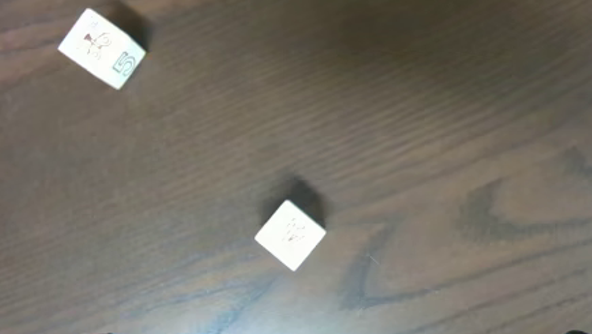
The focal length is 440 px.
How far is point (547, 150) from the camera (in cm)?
29.5
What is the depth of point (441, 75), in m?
0.293
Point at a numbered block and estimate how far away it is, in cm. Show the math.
Pixel: (97, 45)
Edge pixels: (88, 70), (117, 29)
Size in the image = √((117 − 88)² + (70 − 29)²) = 50 px
Actual size ≈ 2.9 cm
Depth = focal length × actual size ÷ size in the image = 440 × 2.9 ÷ 50 = 25.5 cm
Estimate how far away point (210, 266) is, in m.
0.284
